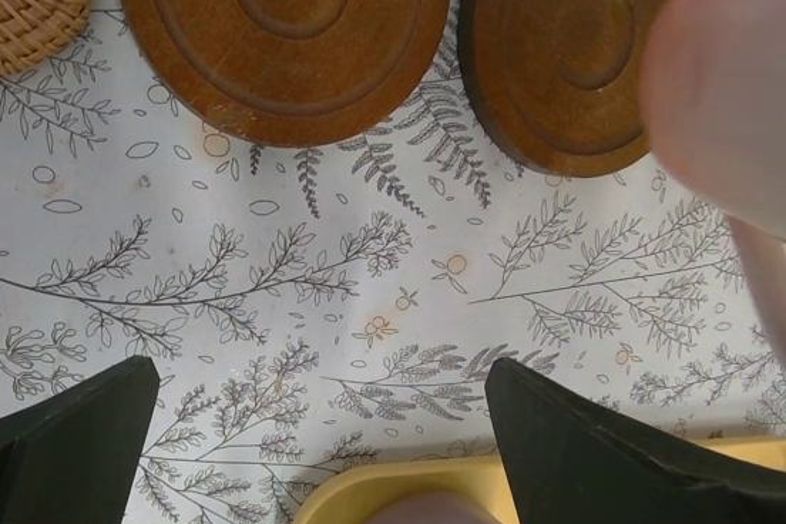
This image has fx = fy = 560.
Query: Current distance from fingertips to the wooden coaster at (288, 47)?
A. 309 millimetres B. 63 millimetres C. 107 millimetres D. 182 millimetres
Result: C. 107 millimetres
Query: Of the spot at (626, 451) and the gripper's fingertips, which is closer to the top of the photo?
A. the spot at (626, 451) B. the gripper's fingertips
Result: B. the gripper's fingertips
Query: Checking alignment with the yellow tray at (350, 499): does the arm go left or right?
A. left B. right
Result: B. right
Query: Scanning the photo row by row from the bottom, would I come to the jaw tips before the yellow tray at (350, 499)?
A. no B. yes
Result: A. no
